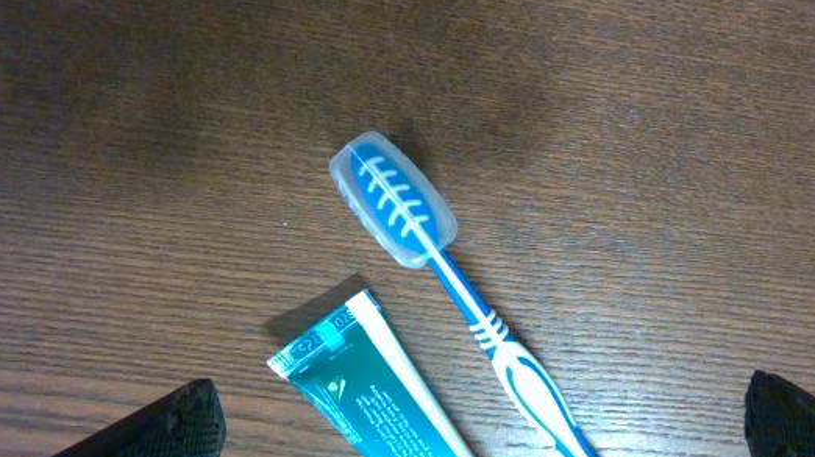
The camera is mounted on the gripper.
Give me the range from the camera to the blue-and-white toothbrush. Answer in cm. Approximately 12.8 cm
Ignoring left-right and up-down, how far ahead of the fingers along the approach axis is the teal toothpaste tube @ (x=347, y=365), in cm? Approximately 4.3 cm
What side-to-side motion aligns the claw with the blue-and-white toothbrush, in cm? 1.8 cm left
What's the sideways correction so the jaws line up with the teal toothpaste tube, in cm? 3.4 cm left
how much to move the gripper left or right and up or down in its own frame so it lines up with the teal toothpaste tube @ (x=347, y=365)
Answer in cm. 3.4 cm left; 2.7 cm down
